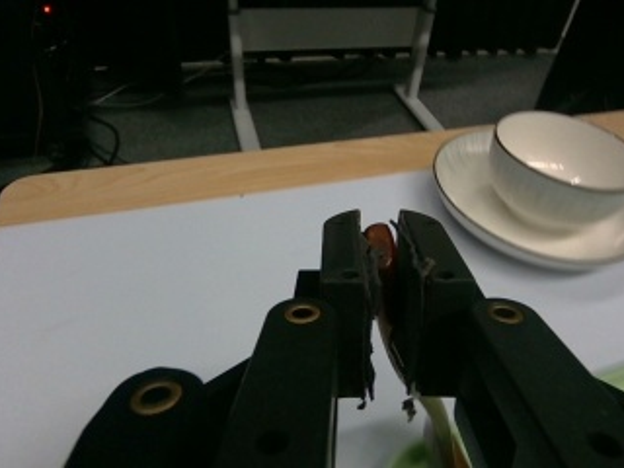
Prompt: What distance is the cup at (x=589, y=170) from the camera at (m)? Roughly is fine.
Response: 0.35 meters

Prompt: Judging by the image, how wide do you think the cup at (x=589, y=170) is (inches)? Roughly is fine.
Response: 4 inches

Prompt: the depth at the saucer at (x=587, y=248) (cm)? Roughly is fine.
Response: 32 centimeters

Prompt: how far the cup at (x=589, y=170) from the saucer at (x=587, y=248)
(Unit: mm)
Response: 71 millimeters

